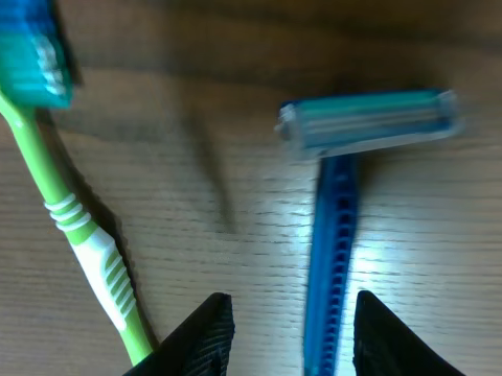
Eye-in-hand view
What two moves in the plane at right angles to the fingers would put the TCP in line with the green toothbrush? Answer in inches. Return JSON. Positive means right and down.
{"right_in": -2.3, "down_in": -2.8}
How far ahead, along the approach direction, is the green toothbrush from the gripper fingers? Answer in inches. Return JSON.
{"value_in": 0.4}
